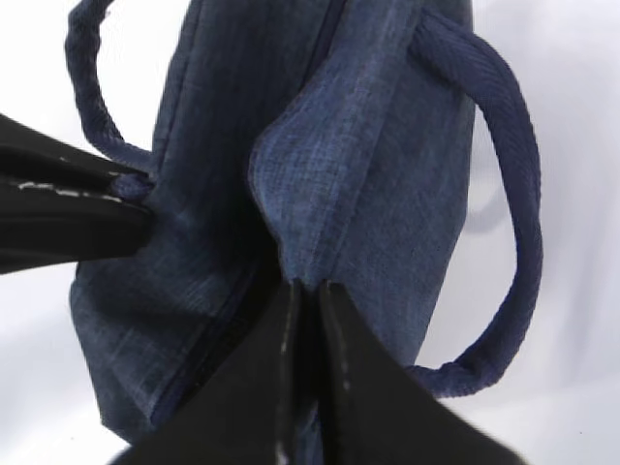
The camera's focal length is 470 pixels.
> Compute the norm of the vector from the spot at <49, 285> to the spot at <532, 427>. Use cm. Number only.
32.6
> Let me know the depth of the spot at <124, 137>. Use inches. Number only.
14.5
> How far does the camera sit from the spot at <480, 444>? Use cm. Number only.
5.9
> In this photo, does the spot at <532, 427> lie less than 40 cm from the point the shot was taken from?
Yes
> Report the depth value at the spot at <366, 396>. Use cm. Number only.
7.2
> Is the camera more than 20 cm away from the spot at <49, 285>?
Yes
